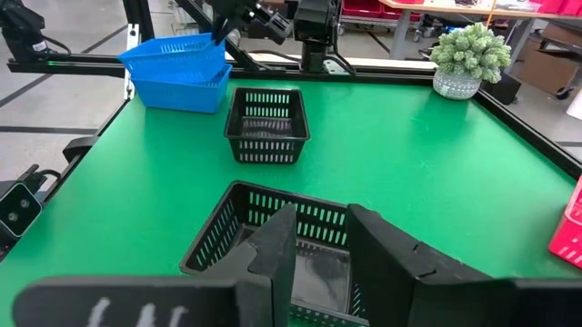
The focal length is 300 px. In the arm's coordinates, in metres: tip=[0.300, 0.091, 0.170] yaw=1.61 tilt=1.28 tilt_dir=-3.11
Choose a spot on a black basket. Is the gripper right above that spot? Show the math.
Black basket: at (267, 128)
Spot straight below the gripper: below the picture
Offset right in the picture ≈ -0.051 m
Offset up in the picture ≈ 0.344 m
Picture right, in the arm's axes = (cos(yaw), sin(yaw)) = (cos(1.61), sin(1.61)) = (-0.039, 0.999)
Picture up, in the arm's axes = (-sin(yaw), cos(yaw)) = (-0.999, -0.039)
Move = offset right × picture right + offset up × picture up = -0.051 × (-0.039, 0.999) + 0.344 × (-0.999, -0.039) = (-0.342, -0.064) m
Target = tip + move = (0.300, 0.091) + (-0.342, -0.064) = (-0.042, 0.027) m
Length of the move = √((-0.342)² + (-0.064)²) = 0.348 m
Lined up (within 0.02 m)? 0.348 ≥ 0.02, so no
